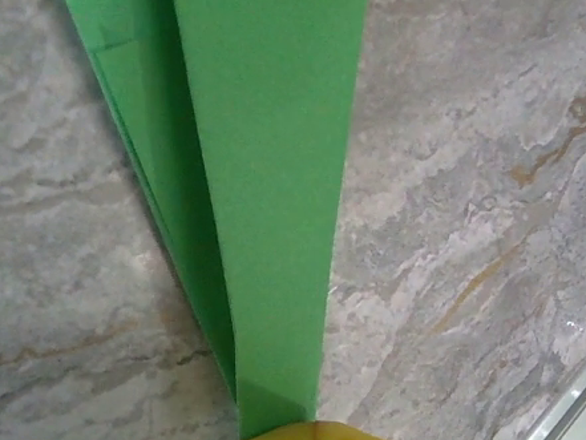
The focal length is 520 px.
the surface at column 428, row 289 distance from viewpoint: 11.0 cm
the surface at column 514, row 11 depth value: 10.8 cm
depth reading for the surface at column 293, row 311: 8.2 cm
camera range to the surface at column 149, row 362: 7.5 cm
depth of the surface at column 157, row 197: 6.9 cm
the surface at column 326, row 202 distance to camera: 8.2 cm
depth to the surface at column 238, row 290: 7.6 cm
